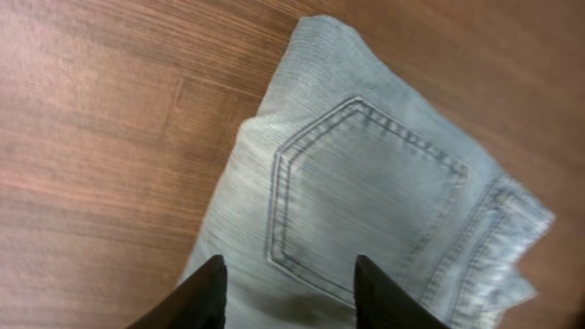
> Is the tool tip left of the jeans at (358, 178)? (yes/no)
yes
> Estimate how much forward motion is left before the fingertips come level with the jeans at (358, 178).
Measured along the approach axis, the fingertips are short of the jeans at (358, 178) by 0.135 meters.
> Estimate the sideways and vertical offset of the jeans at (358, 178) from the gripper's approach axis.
The alignment correction needed for the jeans at (358, 178) in the gripper's frame is 0.052 meters right and 0.040 meters down.
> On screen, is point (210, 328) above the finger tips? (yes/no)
No.
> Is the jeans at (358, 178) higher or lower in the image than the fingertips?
In the image, the jeans at (358, 178) appears higher than the fingertips.
